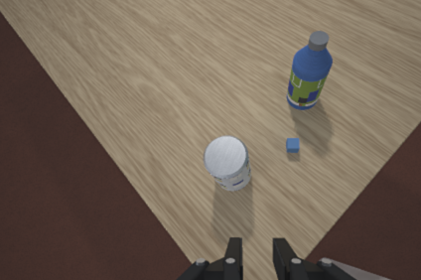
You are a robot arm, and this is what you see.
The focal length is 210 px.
- distance from fingertips to the can at (228, 162): 20.0 centimeters
- the cube at (292, 145) lateral displacement from the jaws: 9.3 centimeters to the right
- the bottle at (309, 71) alignment move from the gripper axis: 11.0 centimeters to the right and 20.3 centimeters up
- distance from camera to the cube at (292, 145): 42.7 centimeters
- wrist cam up-down from the tool axis to the cube at (292, 145): 7.6 centimeters up
